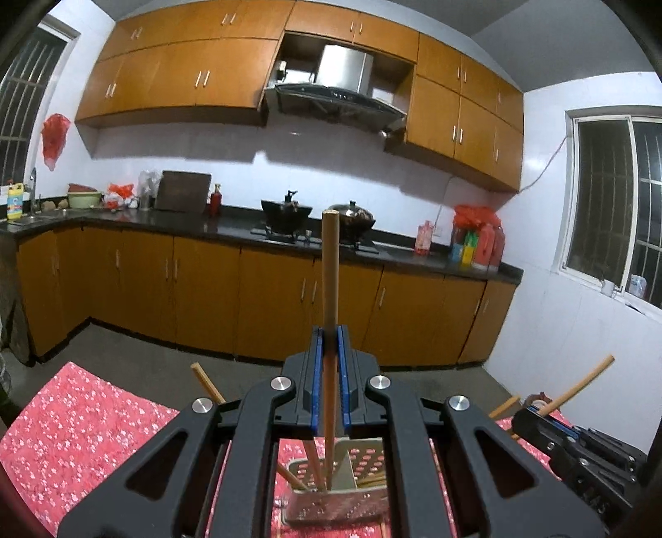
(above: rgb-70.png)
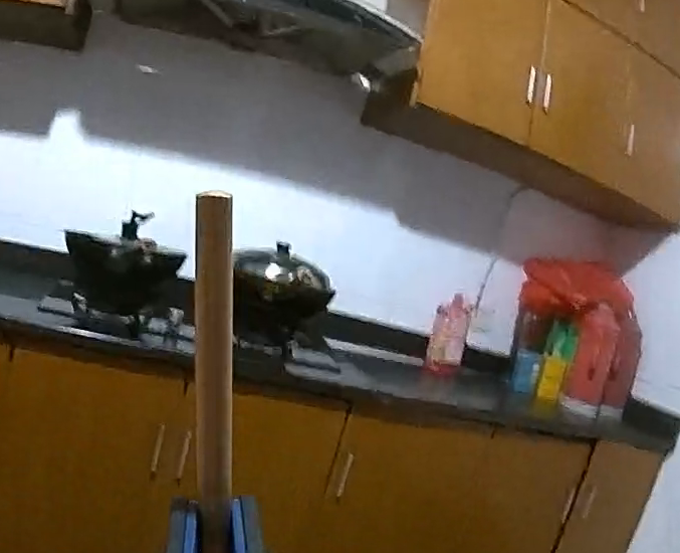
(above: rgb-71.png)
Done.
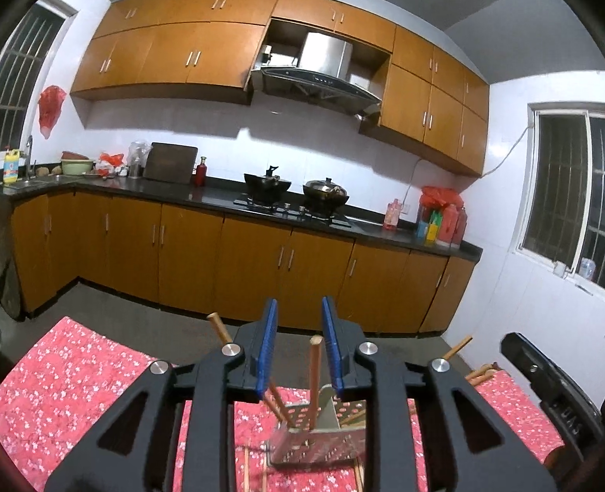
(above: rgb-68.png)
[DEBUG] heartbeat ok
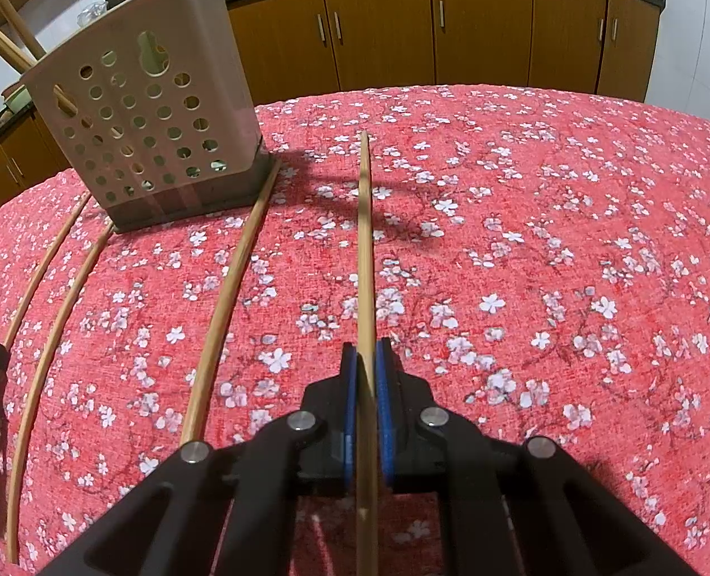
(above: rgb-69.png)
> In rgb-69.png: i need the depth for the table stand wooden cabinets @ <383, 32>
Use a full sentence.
The distance between the lens and the table stand wooden cabinets @ <383, 32> is 99 cm.
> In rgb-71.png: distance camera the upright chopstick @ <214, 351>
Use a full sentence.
The range from the camera to the upright chopstick @ <214, 351> is 10 cm.
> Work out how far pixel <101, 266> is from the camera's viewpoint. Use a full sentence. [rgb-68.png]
Relative to the camera, pixel <101, 266> sits at a depth of 118 cm.
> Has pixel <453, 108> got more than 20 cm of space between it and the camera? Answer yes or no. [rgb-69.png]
yes
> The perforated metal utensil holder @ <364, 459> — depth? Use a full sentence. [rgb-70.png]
Judging by eye, the perforated metal utensil holder @ <364, 459> is 23 cm from the camera.
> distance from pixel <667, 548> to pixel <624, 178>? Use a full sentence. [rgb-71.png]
Pixel <667, 548> and pixel <624, 178> sit about 117 cm from each other.
